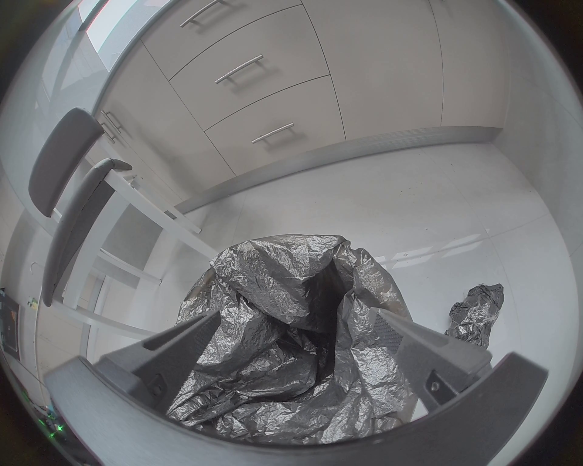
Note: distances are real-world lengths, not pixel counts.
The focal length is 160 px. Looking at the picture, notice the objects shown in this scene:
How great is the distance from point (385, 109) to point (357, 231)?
1.340ft

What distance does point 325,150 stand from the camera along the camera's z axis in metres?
0.57

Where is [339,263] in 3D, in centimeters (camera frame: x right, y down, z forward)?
(3.9, 2.4, 12.2)

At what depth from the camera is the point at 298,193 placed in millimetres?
583

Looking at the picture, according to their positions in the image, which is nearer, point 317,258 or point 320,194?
point 317,258

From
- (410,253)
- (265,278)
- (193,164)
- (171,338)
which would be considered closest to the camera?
(171,338)

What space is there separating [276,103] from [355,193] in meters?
0.38

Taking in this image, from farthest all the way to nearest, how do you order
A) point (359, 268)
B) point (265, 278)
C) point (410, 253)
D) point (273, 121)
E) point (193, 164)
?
point (193, 164) > point (273, 121) > point (410, 253) > point (265, 278) > point (359, 268)

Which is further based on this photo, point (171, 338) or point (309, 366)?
point (309, 366)

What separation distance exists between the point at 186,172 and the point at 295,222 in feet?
1.81

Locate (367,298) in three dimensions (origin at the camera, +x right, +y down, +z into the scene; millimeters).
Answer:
(54, 46, 100)

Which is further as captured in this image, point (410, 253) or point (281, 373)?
point (410, 253)

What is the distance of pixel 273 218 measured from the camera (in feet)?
1.83

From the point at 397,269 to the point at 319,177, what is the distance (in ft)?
1.43

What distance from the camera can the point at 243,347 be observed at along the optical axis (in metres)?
0.14

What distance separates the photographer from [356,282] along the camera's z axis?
106mm

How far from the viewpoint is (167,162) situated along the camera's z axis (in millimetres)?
546

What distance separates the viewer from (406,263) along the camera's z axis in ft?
1.01

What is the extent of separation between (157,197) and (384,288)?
2.509ft

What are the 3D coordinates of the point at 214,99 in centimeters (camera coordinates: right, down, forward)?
(-24.4, -42.3, 36.9)

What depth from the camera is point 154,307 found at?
1.819 feet

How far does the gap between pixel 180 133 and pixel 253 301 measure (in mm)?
660

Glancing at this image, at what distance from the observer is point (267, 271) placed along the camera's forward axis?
0.14m
